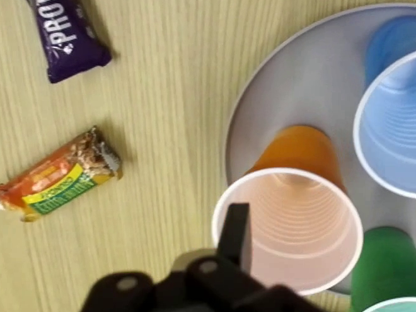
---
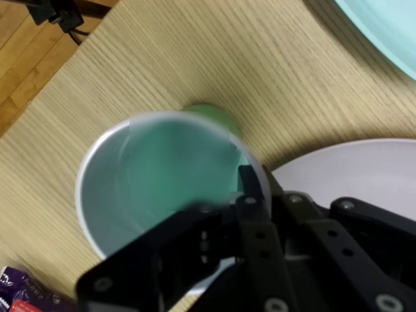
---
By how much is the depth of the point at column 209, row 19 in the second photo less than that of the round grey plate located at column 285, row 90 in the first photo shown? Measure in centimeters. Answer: 13.1 cm
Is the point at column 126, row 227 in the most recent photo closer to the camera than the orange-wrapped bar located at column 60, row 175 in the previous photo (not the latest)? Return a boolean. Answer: true
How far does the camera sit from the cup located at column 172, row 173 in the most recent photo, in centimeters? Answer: 22.2 cm
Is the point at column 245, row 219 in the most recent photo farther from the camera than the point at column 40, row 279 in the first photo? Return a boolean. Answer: false
